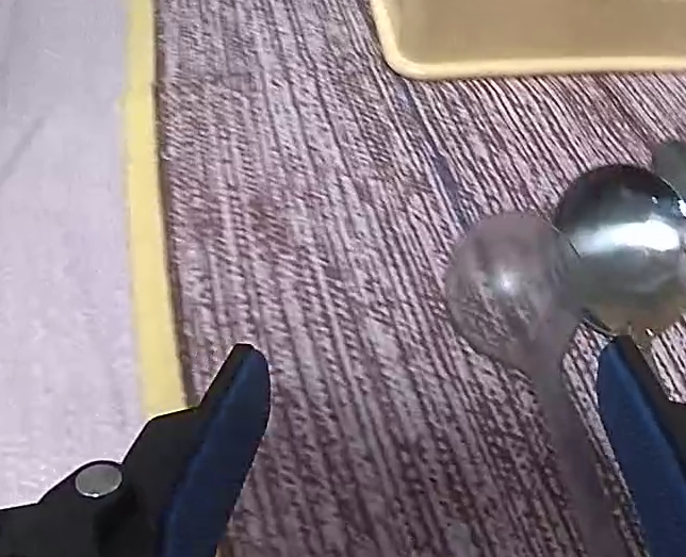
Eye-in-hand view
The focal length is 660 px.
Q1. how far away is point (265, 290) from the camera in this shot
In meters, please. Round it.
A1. ~0.17 m

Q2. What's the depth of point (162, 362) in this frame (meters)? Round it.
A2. ~0.16 m

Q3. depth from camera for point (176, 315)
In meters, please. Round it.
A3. ~0.17 m

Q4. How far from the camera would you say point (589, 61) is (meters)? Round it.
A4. ~0.22 m

